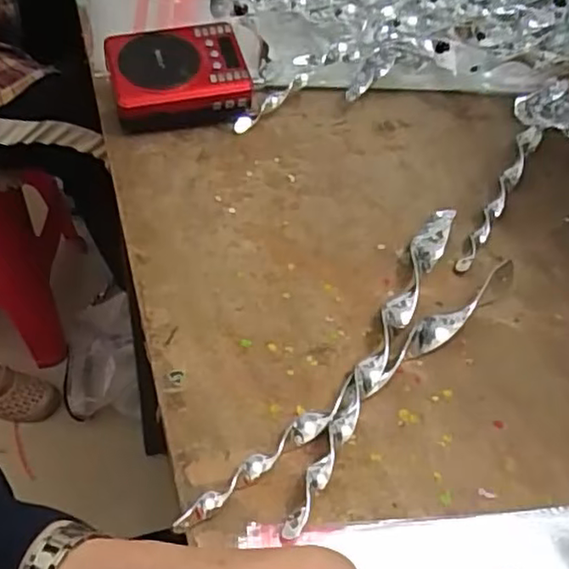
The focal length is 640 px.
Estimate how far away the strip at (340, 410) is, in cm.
39.2
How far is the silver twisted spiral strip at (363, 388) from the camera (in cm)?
41.0
